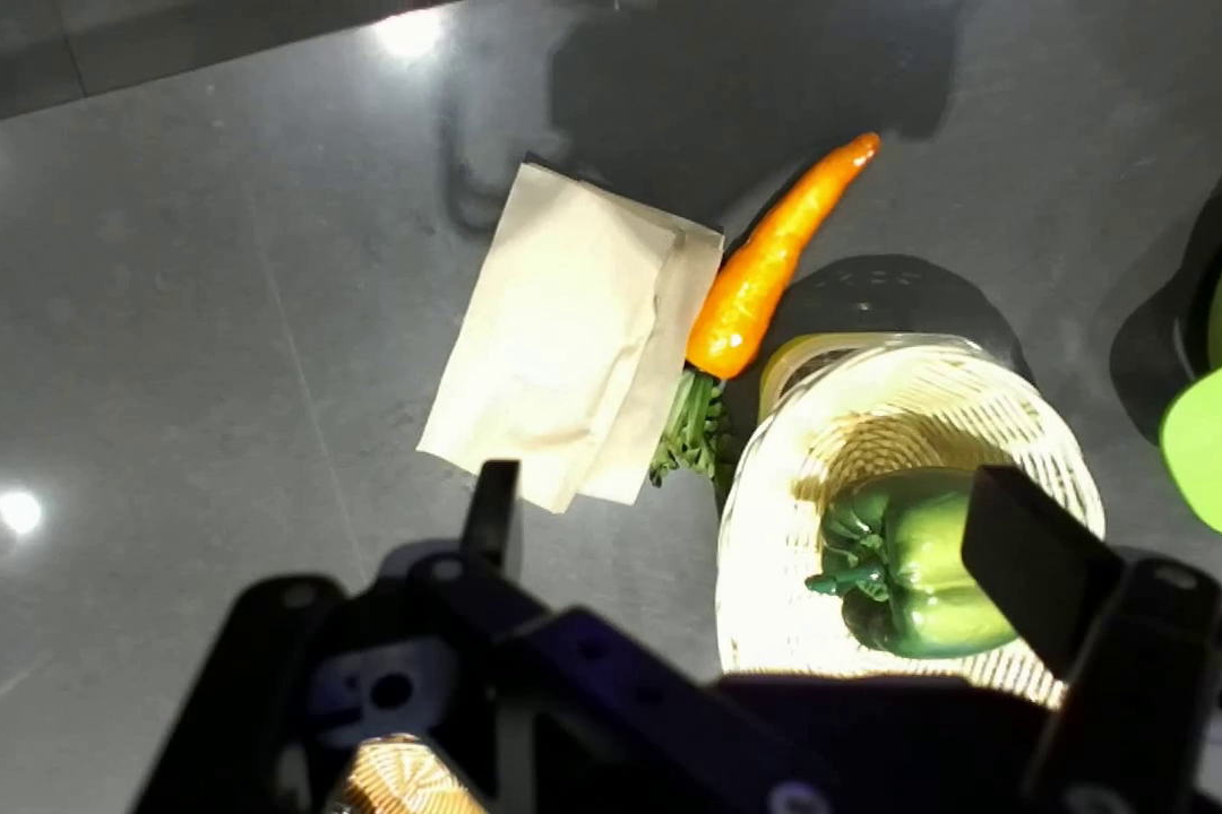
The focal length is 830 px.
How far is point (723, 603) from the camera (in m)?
0.35
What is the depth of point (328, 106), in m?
0.43
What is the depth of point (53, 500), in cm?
48.5
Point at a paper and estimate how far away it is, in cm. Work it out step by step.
Position in the image: (562, 371)
Edges: (467, 310), (675, 386)
Size in pixels = sqrt((675 - 467)^2 + (386 - 310)^2) = 221 px
Real size: about 11.8 cm
Depth = focal length * real size / size in pixels = 830 * 11.8 / 221 = 44.3 cm
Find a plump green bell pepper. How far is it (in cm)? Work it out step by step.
Position in the image: (919, 612)
Edges: (875, 477), (924, 658)
Size in pixels = sqrt((924 - 875)^2 + (658 - 477)^2) = 188 px
Real size: about 7.4 cm
Depth = focal length * real size / size in pixels = 830 * 7.4 / 188 = 32.7 cm
